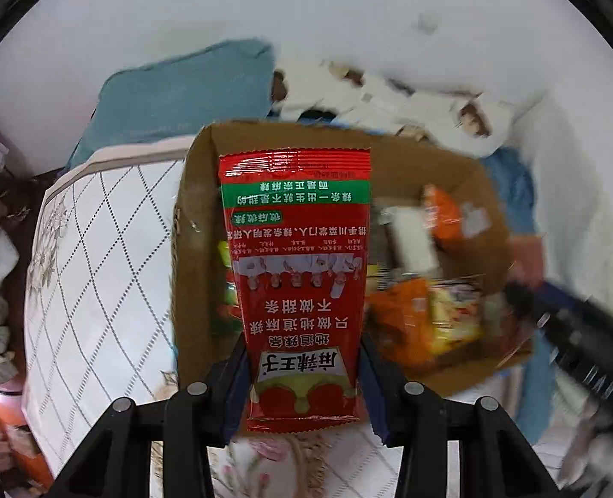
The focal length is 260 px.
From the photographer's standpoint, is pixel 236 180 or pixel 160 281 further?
pixel 160 281

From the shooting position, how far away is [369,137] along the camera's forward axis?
24.9 cm

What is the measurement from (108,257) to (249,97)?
728mm

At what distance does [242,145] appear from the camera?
0.24 m

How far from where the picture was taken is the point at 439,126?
2.741 ft

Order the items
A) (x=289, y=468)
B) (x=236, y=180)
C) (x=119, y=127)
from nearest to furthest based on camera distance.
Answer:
(x=236, y=180)
(x=289, y=468)
(x=119, y=127)

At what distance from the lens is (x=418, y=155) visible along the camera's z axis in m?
0.27

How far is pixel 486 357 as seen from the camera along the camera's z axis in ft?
0.83

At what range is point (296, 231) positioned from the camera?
3.47 inches

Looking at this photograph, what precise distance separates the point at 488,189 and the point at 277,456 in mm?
417

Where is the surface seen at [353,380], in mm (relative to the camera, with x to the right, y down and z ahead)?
(21, 56, 102)

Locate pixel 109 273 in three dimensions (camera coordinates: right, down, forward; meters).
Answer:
(-0.236, 0.024, 0.251)

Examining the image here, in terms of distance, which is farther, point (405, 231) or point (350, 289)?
point (405, 231)

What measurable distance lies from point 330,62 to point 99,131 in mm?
908

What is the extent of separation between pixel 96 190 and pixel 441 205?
0.47 meters

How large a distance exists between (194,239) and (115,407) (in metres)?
0.17

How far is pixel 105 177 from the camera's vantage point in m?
0.29

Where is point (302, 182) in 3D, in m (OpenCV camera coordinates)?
(-0.001, -0.022, 0.084)

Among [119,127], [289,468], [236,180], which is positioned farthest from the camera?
[119,127]

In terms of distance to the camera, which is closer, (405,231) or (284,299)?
(284,299)

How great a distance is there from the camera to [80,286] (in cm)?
23.9

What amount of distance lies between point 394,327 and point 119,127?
3.378 ft

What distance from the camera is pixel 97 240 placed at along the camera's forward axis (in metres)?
0.26
